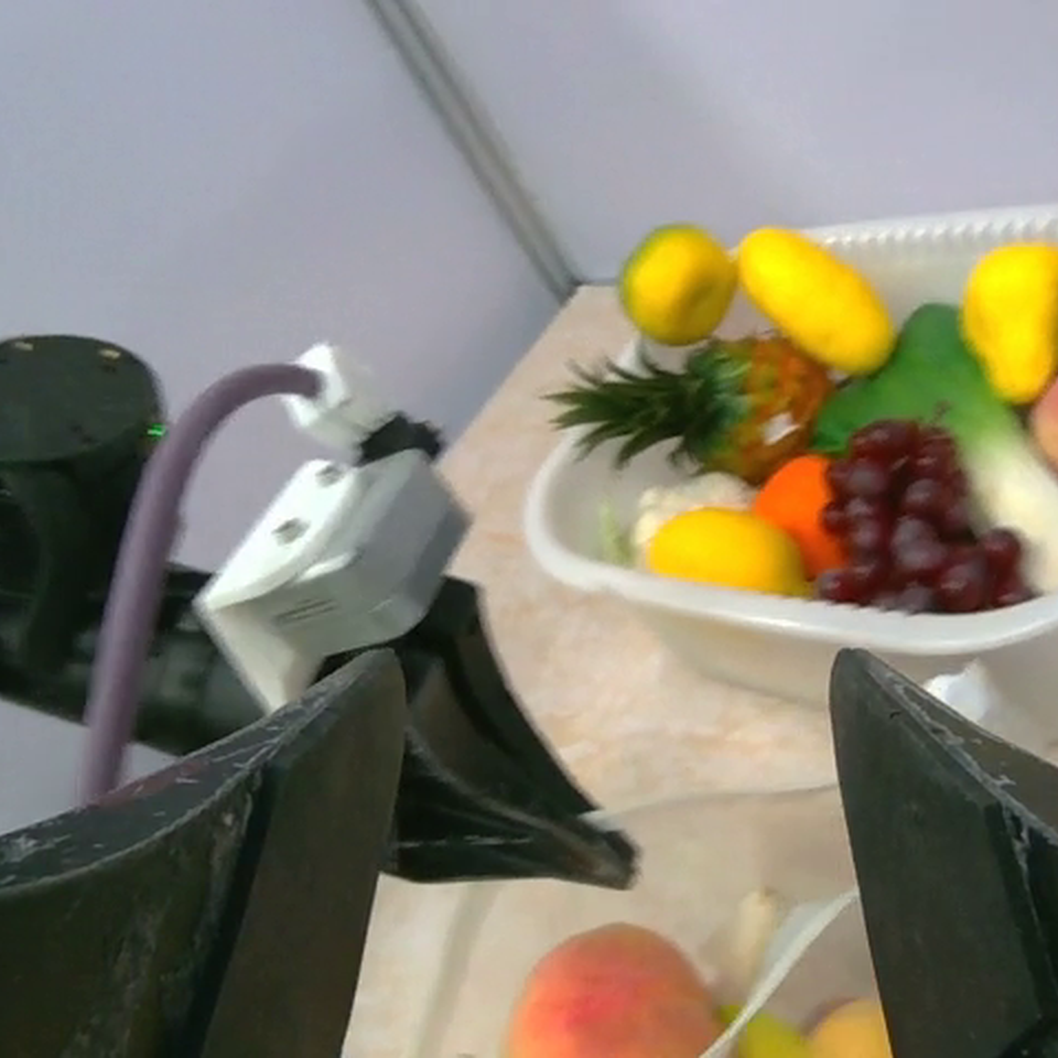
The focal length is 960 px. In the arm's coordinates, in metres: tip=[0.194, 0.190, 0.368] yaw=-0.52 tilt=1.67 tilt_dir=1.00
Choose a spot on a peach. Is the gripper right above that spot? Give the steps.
Peach: pixel (611, 1003)
Going straight down, the gripper lands: below the image
Offset right in the image: about -0.089 m
Offset up in the image: about 0.021 m
Image right, in the arm's axes = (cos(yaw), sin(yaw)) = (cos(-0.52), sin(-0.52)) = (0.868, -0.497)
Image up, in the arm's axes = (-sin(yaw), cos(yaw)) = (0.497, 0.868)
Move = offset right * image right + offset up * image up = -0.089 * (0.868, -0.497) + 0.021 * (0.497, 0.868) = (-0.067, 0.062) m
Goal = tip + move = (0.194, 0.190) + (-0.067, 0.062) = (0.127, 0.252) m
Length of the move = sqrt((-0.067)^2 + 0.062^2) = 0.091 m
Lined up (within 0.02 m)? 0.091 >= 0.02, so no
